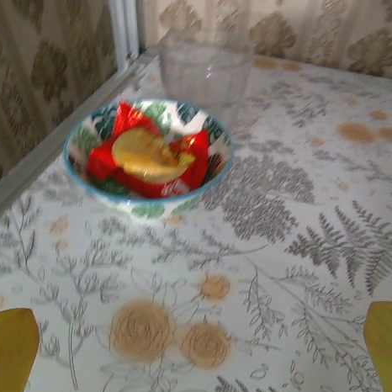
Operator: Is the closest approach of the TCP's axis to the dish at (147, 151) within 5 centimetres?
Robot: Yes
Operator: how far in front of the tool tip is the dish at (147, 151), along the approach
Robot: ~17.0 centimetres
